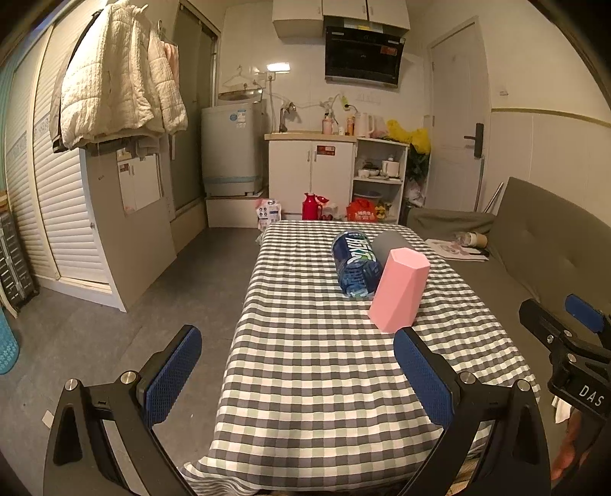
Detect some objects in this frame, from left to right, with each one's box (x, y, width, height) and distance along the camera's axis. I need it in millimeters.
- white washing machine: [201, 101, 63, 96], 1657 mm
- white kitchen cabinet: [269, 140, 84, 76], 1844 mm
- red kettle: [302, 193, 20, 27], 1637 mm
- blue plastic bottle: [332, 231, 50, 66], 317 mm
- red plastic bag: [346, 198, 32, 24], 1823 mm
- gray cylinder: [371, 230, 42, 39], 374 mm
- yellow plastic bag: [386, 119, 45, 36], 1743 mm

